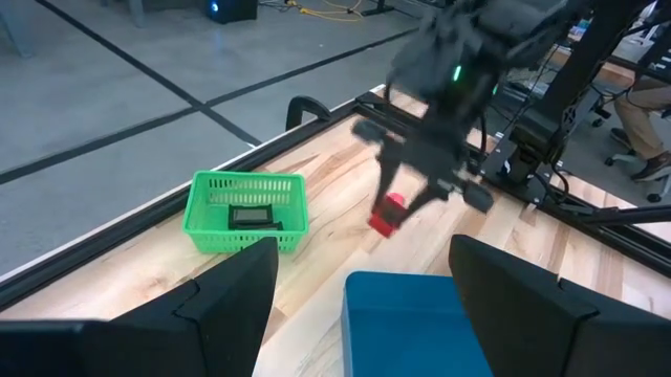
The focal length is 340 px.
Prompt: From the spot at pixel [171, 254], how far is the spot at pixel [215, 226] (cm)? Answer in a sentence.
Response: Measured point to point, the spot at pixel [171, 254] and the spot at pixel [215, 226] are 6.9cm apart.

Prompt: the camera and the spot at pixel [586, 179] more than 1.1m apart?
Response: Yes

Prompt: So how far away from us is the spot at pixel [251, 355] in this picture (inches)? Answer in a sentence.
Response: The spot at pixel [251, 355] appears at a camera distance of 3.3in.

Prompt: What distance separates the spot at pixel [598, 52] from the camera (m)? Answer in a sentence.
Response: The depth of the spot at pixel [598, 52] is 0.475m.

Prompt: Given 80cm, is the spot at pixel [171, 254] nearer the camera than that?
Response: Yes

